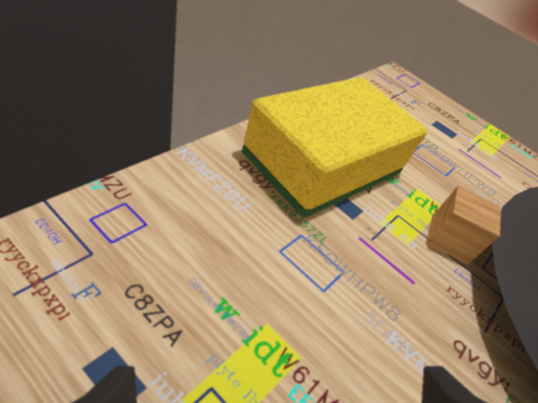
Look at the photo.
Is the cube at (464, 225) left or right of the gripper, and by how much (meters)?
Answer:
Should be 0.105 m to the right.
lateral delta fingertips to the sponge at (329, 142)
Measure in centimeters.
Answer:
It's 2.7 cm to the right.
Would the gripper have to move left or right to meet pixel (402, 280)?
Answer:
It's right for pixel (402, 280).
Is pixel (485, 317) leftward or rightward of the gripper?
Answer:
Right.
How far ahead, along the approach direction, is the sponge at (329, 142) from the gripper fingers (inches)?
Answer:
Around 3.5 in forward.
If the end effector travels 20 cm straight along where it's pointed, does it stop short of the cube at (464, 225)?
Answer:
no
